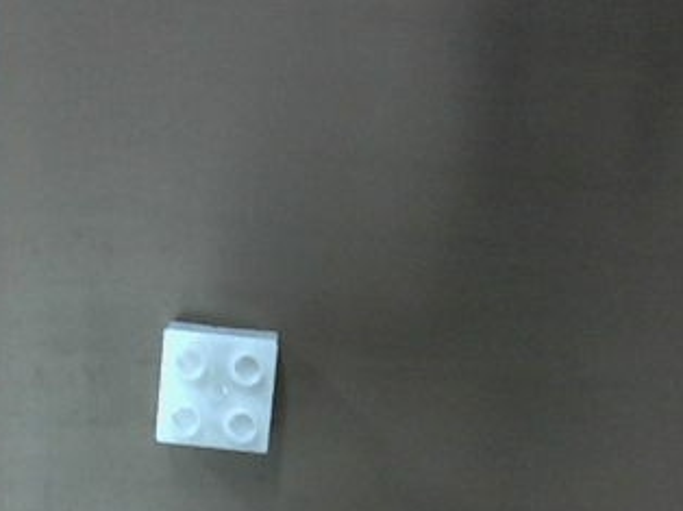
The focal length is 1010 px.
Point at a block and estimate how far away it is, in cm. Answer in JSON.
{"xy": [220, 388], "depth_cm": 28.8}
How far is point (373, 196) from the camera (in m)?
0.293
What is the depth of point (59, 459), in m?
0.308
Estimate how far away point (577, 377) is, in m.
0.301
